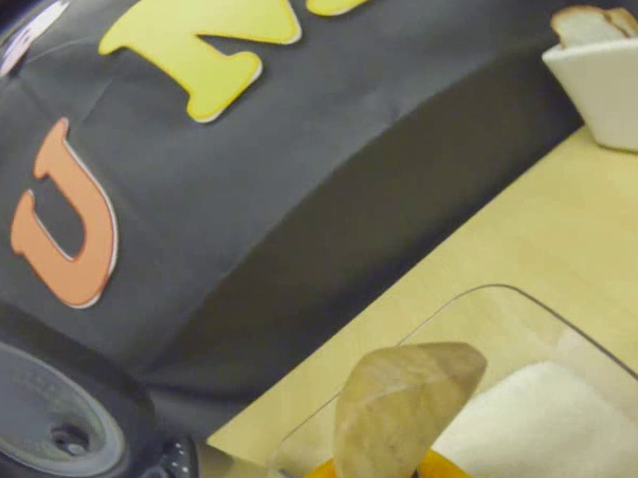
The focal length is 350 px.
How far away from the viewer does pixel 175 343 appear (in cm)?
55.4

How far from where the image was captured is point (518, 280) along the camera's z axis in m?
0.295

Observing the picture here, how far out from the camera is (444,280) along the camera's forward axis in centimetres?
38.3

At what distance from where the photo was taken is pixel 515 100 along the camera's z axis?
387mm

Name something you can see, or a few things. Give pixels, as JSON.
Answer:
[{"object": "wooden spoon", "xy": [399, 417]}]

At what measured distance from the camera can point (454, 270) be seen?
384 millimetres

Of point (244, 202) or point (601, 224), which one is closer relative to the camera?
point (601, 224)

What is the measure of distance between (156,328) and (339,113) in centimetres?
47.1

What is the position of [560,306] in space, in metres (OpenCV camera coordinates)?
(0.199, 0.053, 0.235)

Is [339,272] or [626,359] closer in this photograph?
[626,359]

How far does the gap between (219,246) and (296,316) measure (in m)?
0.171

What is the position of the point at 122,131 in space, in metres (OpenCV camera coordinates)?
(-0.290, -0.197, 0.433)

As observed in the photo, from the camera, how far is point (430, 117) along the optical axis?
404 mm

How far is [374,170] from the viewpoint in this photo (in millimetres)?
435

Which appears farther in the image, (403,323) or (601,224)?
(403,323)

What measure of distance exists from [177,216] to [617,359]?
52.5cm

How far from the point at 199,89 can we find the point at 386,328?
0.428m

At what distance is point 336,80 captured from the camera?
0.393 meters
